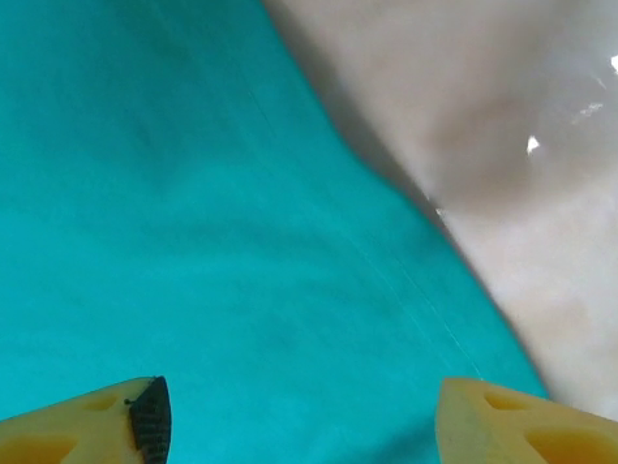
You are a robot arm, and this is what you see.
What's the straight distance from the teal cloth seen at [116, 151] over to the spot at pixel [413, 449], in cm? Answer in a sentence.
The actual distance between the teal cloth seen at [116, 151] and the spot at pixel [413, 449] is close to 12.2 centimetres.
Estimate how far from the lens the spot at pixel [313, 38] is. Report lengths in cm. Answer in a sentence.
The spot at pixel [313, 38] has a depth from the camera of 9.6 centimetres.
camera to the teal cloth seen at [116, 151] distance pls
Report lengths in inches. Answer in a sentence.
Along the camera's viewing axis, the teal cloth seen at [116, 151] is 4.6 inches out.
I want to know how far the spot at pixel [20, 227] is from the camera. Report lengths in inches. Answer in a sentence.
The spot at pixel [20, 227] appears at a camera distance of 5.4 inches.
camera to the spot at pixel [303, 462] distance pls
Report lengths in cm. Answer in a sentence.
In camera coordinates, the spot at pixel [303, 462] has a depth of 17.7 centimetres.
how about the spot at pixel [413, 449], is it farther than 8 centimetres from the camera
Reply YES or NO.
YES
